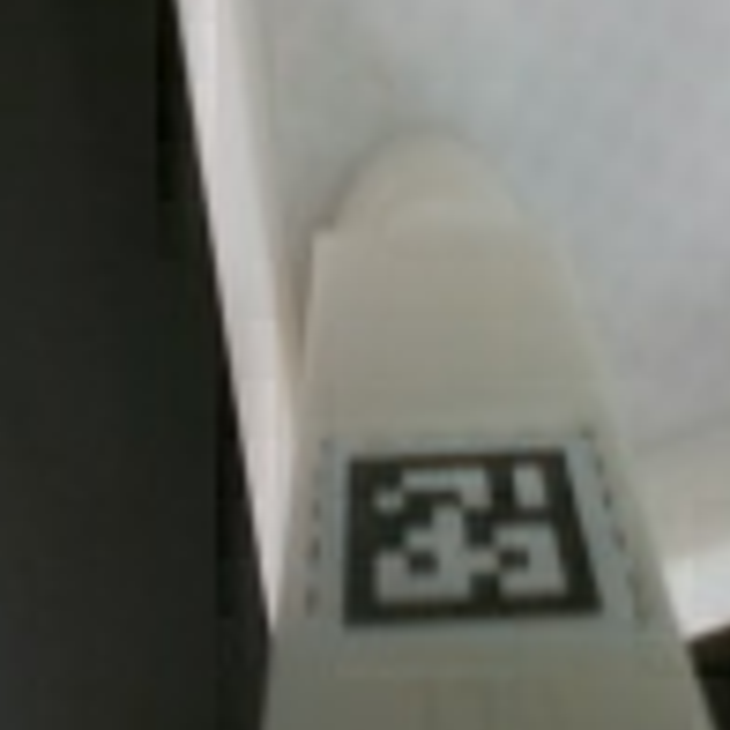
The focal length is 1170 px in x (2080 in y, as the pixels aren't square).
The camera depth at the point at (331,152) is 18 centimeters.
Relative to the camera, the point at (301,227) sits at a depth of 18 centimeters.
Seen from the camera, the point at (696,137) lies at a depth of 18 centimeters.
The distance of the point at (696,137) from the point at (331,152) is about 6 centimeters.
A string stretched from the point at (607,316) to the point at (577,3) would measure 3 centimeters.
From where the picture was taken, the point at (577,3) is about 17 centimeters away.
